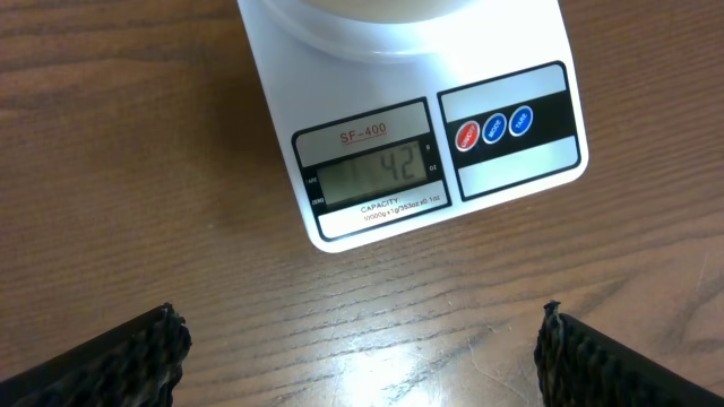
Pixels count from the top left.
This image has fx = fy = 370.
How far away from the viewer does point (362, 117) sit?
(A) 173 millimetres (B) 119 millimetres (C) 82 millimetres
(A) 173 millimetres

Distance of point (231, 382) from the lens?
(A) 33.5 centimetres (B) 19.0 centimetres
(B) 19.0 centimetres

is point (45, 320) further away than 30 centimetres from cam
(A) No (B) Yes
(A) No

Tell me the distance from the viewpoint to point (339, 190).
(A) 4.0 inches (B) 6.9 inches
(B) 6.9 inches

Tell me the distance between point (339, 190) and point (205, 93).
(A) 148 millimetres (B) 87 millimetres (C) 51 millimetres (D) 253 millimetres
(B) 87 millimetres

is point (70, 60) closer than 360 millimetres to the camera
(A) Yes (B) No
(A) Yes

